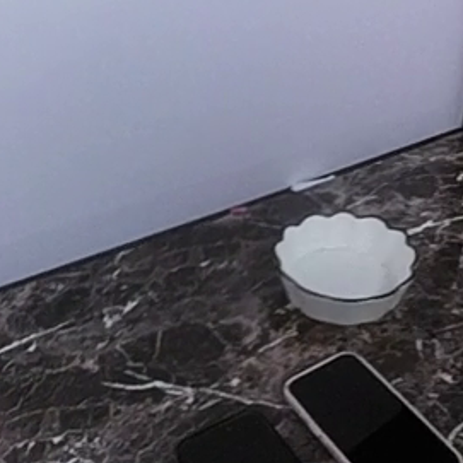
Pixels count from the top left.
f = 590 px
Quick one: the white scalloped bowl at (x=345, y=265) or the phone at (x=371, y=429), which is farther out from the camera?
the white scalloped bowl
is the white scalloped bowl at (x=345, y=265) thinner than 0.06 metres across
no
